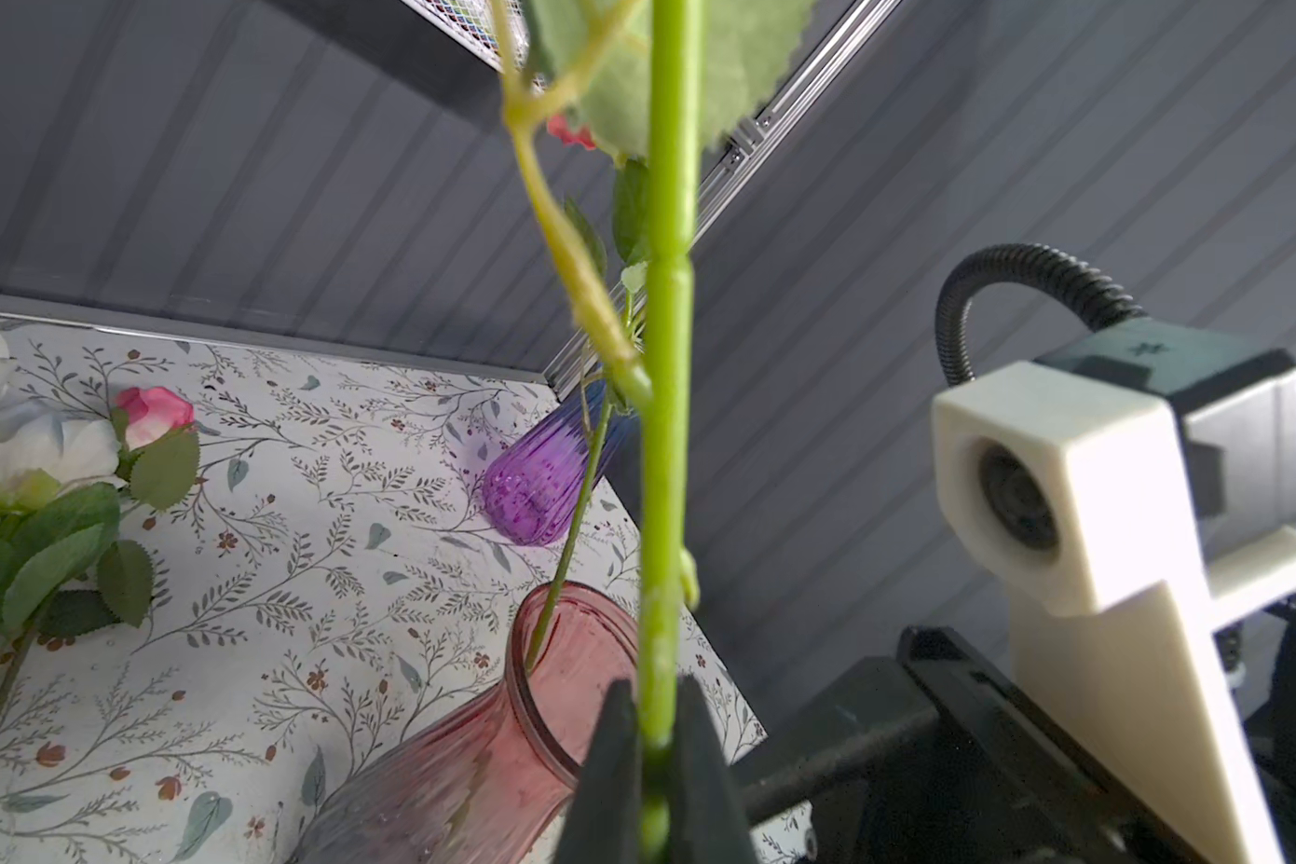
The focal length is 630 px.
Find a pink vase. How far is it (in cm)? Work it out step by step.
Location: (421, 834)
Edge pixels: (427, 729), (536, 837)
Size in pixels = √((536 - 427)² + (837 - 729)²) = 153 px
Real size ≈ 7.4 cm
Depth = focal length · real size / size in pixels = 630 · 7.4 / 153 = 30.5 cm
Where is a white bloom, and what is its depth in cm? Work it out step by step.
Location: (24, 454)
Edge pixels: (19, 404), (44, 504)
Size in pixels = √((44 - 19)² + (504 - 404)²) = 103 px
Real size ≈ 5.6 cm
Depth = focal length · real size / size in pixels = 630 · 5.6 / 103 = 34.3 cm
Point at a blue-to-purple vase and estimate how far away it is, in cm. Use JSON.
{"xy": [533, 477], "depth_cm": 63.8}
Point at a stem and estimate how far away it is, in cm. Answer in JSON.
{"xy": [552, 597], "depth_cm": 30.4}
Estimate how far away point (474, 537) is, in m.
0.626
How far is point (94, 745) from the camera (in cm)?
32.6
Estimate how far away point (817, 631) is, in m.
0.785
